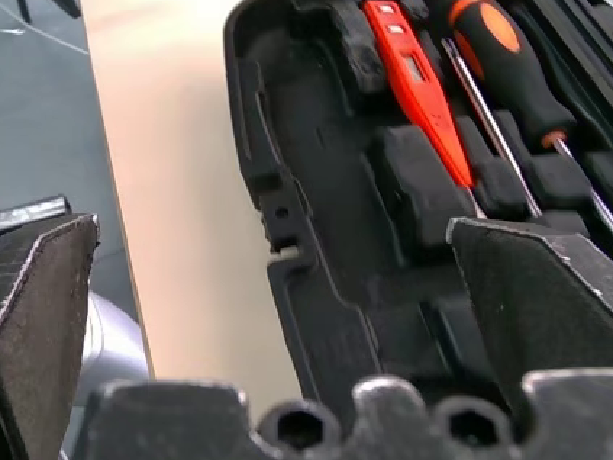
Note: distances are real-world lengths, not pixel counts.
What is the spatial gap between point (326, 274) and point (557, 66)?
0.136 metres

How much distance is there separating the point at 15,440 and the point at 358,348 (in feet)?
0.419

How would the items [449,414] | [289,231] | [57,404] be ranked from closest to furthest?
[449,414]
[57,404]
[289,231]

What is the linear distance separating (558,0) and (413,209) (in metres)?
0.128

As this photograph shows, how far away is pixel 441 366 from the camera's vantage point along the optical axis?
18.2cm

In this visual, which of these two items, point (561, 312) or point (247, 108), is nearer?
point (561, 312)

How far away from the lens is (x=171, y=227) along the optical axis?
8.88 inches

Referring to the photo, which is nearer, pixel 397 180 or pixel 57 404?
pixel 57 404

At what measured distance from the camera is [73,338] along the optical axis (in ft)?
0.275

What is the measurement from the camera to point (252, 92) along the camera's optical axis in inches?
9.11

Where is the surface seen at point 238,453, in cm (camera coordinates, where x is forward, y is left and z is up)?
(4.6, 0.6, -1.8)

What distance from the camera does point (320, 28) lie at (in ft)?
0.881

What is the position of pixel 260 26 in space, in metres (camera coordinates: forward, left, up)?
(0.260, 0.021, 0.093)

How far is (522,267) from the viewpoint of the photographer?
0.083 meters

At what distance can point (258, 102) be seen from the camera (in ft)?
0.751

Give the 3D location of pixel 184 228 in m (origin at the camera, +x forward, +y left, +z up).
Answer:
(0.225, 0.048, 0.001)

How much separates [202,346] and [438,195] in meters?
0.098

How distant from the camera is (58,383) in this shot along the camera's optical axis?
0.245ft

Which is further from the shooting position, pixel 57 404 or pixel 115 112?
pixel 115 112

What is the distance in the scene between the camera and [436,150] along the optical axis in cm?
22.5

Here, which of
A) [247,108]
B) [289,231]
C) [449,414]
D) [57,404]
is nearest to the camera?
[449,414]

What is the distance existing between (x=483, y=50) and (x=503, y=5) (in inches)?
1.43

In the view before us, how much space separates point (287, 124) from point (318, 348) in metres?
0.109
